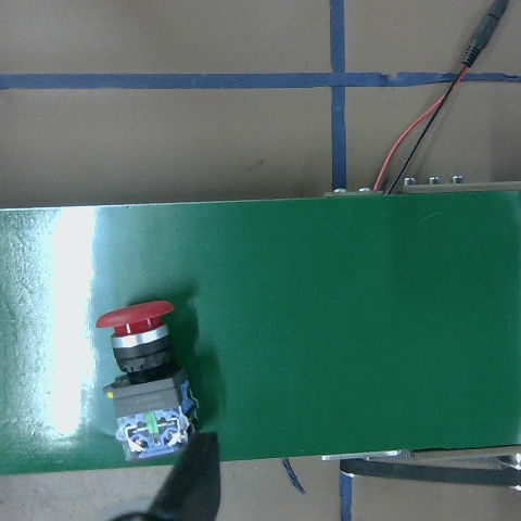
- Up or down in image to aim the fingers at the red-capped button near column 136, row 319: up
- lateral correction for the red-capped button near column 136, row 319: left
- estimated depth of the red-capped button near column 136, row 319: 27.1 centimetres
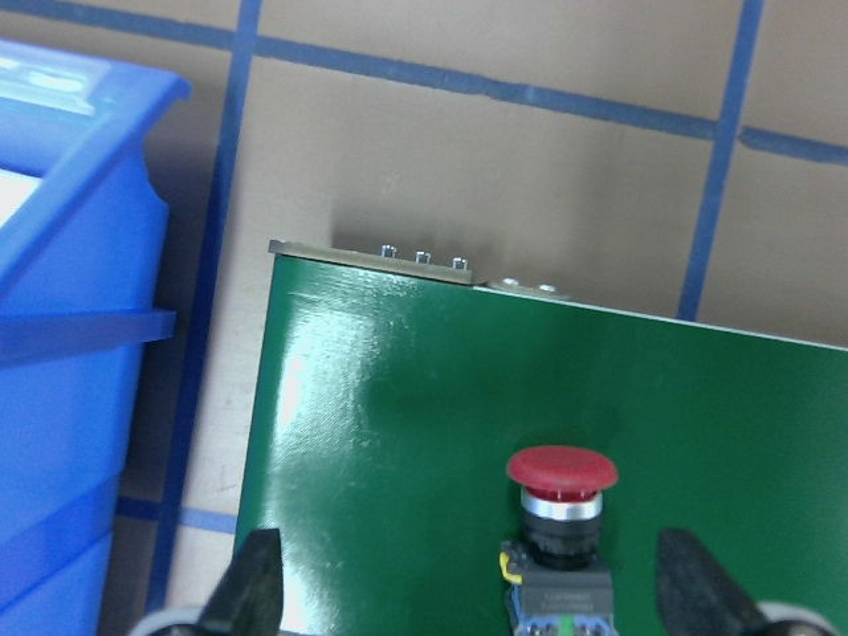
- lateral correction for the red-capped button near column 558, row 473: right
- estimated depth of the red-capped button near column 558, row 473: 25.3 centimetres
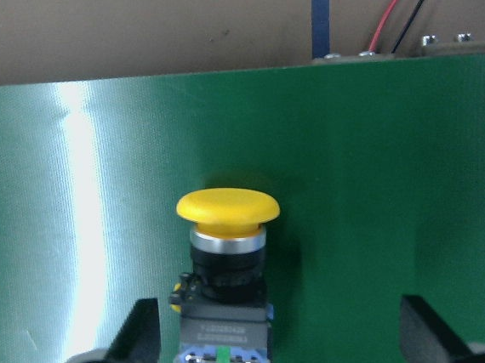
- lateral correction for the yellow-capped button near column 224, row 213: left
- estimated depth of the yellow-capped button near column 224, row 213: 15.1 centimetres
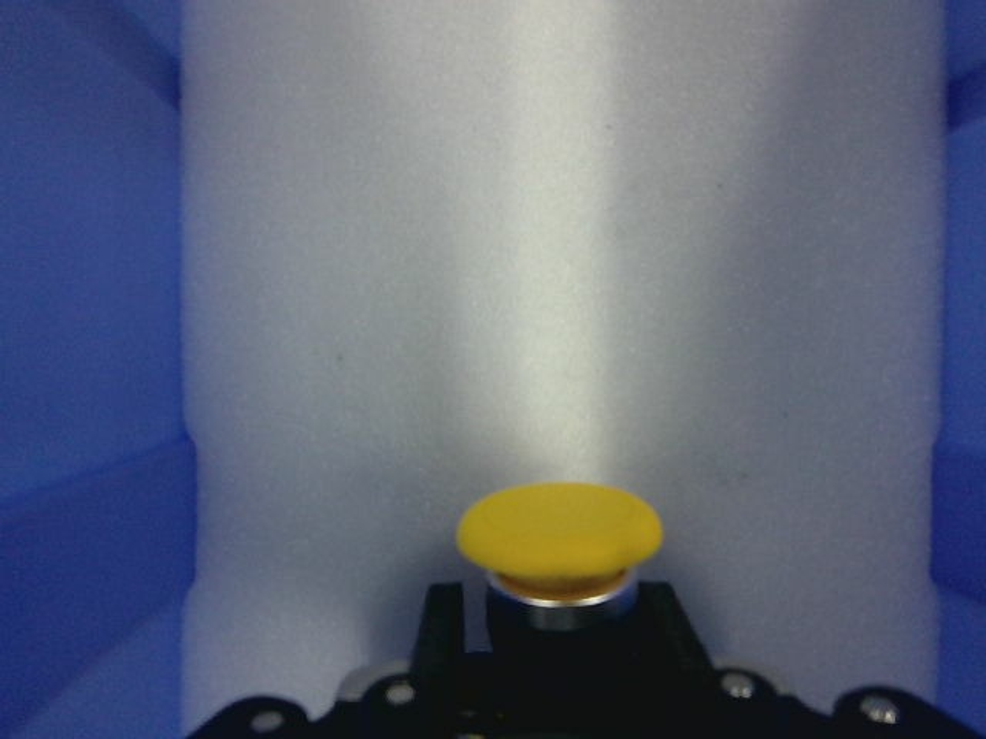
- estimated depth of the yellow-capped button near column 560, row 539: 14.5 centimetres
